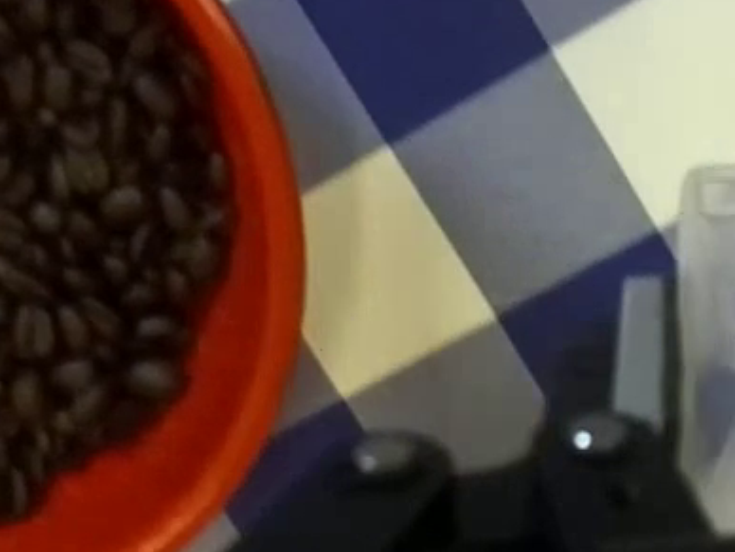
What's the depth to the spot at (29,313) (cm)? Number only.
31.1

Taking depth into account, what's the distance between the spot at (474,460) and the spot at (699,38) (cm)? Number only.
11.1

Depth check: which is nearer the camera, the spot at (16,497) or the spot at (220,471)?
spot at (220,471)

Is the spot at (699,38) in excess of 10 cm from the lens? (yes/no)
yes

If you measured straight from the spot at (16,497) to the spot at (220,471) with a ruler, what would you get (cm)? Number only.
6.6

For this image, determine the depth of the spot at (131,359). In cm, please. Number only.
31.3

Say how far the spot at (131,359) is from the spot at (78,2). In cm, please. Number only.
7.8

